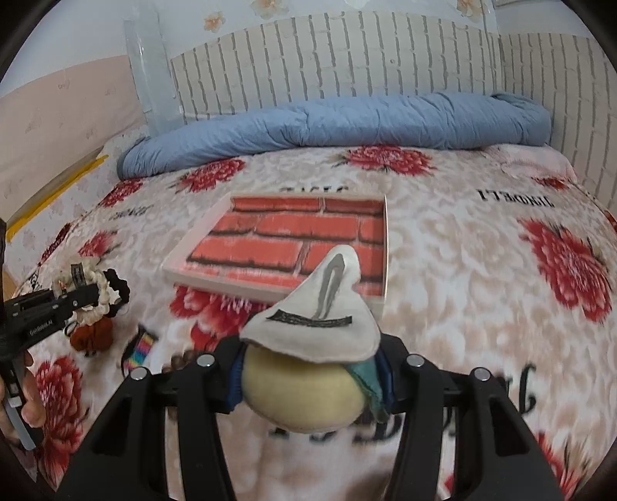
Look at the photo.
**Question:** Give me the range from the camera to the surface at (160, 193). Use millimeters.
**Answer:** About 698 mm from the camera.

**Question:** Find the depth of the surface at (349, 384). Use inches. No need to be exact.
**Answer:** 3 in or so.

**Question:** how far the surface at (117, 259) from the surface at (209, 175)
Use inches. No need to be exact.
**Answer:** Just about 16 in.

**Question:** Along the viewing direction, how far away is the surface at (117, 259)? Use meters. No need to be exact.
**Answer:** I'd estimate 0.42 m.

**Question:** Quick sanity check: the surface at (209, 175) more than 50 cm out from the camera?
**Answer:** Yes

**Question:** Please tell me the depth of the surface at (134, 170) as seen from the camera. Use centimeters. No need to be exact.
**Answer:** Close to 89 cm.

